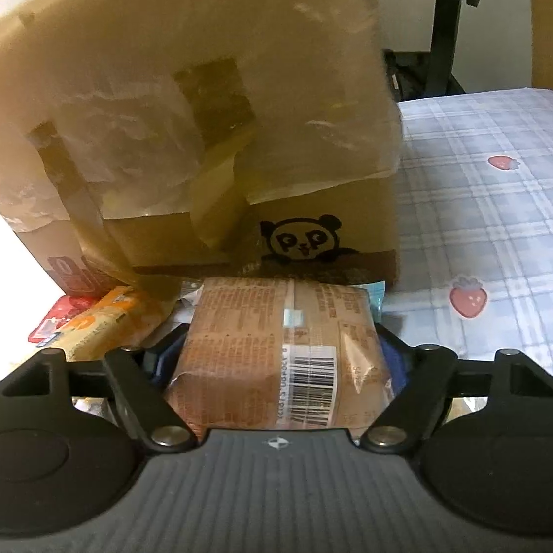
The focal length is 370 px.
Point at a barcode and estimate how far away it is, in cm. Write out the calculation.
Pixel: (310, 387)
Opposite edges: (280, 384), (337, 388)
Apparent size = √((337 − 280)² + (388 − 384)²) = 57 px
Real size ≈ 1.7 cm
Depth = focal length × real size / apparent size = 370 × 1.7 / 57 = 11.0 cm
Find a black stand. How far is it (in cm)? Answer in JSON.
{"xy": [448, 12], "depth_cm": 68.7}
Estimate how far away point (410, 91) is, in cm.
90.7
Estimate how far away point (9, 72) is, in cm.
14.0
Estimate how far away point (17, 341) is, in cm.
27.8
